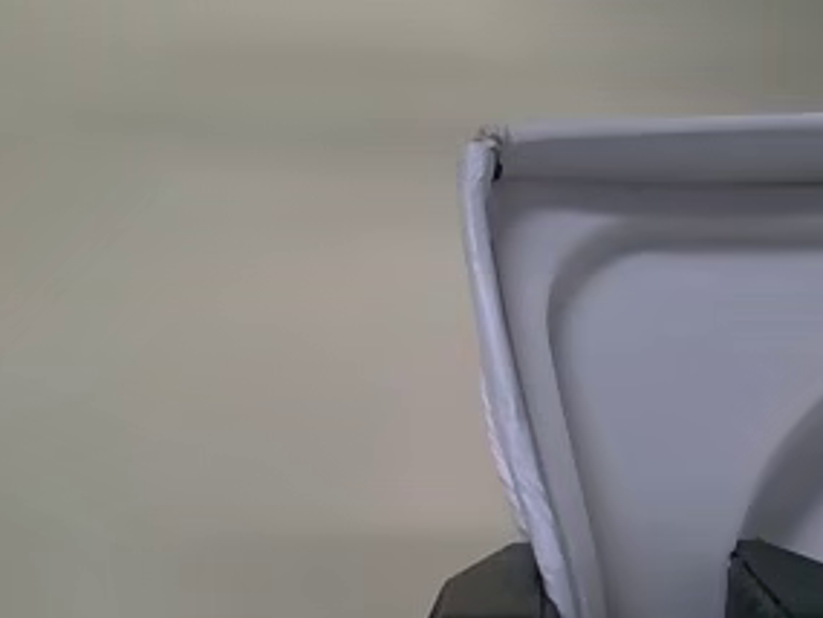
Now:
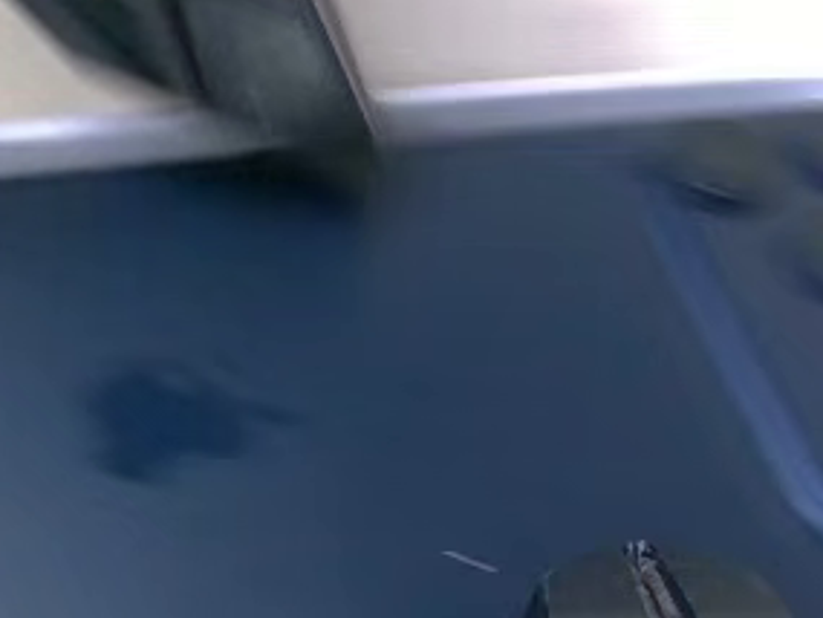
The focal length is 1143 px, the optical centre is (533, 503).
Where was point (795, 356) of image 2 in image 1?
out of view
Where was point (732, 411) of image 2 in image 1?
out of view
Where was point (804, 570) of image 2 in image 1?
out of view
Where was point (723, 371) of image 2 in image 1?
out of view
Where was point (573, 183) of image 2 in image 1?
out of view
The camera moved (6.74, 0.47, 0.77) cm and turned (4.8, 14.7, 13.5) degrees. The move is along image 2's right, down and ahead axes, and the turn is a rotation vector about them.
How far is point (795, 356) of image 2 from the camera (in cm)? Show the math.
Match in image 1: out of view, so can't triangulate
Depth ≈ 12.4 cm
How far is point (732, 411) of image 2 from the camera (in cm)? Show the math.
Match in image 1: out of view, so can't triangulate
Depth ≈ 11.8 cm
